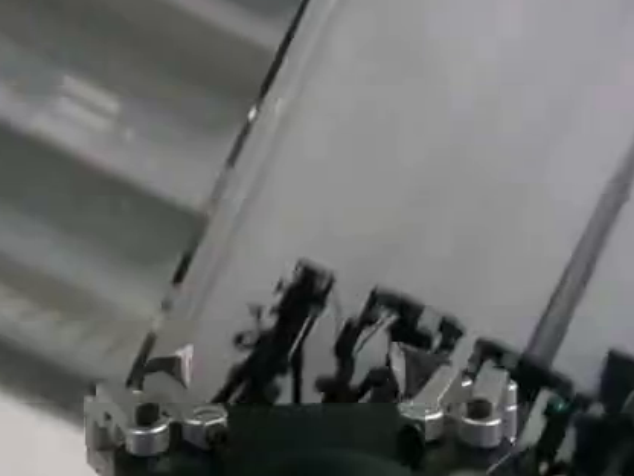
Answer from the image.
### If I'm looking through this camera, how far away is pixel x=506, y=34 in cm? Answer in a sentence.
That's 155 cm.

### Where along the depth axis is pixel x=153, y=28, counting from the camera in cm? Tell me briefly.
Close to 128 cm.

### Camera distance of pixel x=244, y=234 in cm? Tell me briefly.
144 cm, roughly.

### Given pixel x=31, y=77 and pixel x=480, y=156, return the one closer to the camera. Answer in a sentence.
Pixel x=31, y=77 sits closer.

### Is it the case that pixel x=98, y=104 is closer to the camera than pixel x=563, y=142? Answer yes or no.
yes

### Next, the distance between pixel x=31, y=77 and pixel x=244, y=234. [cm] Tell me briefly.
approx 68 cm

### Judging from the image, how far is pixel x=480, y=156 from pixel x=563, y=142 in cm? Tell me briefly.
About 26 cm apart.

